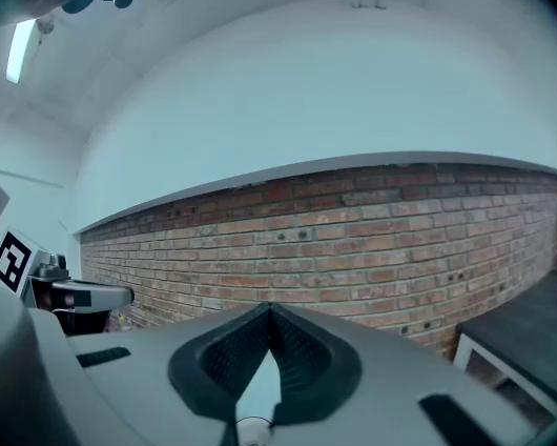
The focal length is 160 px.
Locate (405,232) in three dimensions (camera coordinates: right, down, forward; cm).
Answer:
(46.8, 3.3, 50.3)

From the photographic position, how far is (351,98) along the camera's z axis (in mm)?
469

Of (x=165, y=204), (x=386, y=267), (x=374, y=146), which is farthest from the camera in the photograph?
(x=165, y=204)

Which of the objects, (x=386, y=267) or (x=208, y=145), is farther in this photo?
(x=208, y=145)

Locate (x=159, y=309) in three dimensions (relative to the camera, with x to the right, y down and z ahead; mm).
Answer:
(-721, 527, 738)

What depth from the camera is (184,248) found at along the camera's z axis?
0.73 m

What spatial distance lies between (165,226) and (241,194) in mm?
515

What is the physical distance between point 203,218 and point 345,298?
2.319 ft

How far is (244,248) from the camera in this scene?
0.65m

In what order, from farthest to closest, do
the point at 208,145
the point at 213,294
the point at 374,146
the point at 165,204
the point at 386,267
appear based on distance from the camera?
the point at 165,204 > the point at 213,294 > the point at 208,145 > the point at 386,267 > the point at 374,146

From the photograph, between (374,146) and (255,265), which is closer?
(374,146)

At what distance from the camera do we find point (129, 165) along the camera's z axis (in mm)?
764

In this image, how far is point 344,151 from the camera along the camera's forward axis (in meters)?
0.46

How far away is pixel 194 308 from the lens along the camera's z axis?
675mm

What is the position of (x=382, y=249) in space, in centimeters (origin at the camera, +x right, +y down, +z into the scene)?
(37.6, 9.4, 51.9)

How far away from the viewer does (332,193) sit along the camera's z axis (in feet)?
1.92

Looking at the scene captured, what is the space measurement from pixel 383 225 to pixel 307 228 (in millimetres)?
282

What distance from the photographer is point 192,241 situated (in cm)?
72.1

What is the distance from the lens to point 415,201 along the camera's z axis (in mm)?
503

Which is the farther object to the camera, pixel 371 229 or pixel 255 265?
pixel 255 265

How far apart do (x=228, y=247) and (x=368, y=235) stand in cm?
56.4

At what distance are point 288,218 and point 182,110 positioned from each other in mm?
824

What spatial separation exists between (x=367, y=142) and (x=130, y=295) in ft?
2.14
